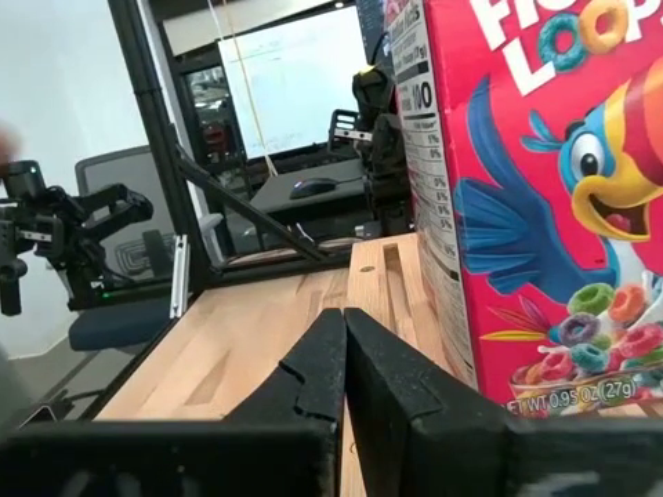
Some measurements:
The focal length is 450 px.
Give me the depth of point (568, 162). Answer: 4.0 inches.
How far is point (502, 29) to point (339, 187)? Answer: 42.7 inches.
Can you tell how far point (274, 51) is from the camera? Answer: 130.9 inches.
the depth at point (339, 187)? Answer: 46.1 inches.
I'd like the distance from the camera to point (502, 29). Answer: 3.7 inches.
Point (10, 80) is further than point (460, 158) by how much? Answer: 97.1 inches.
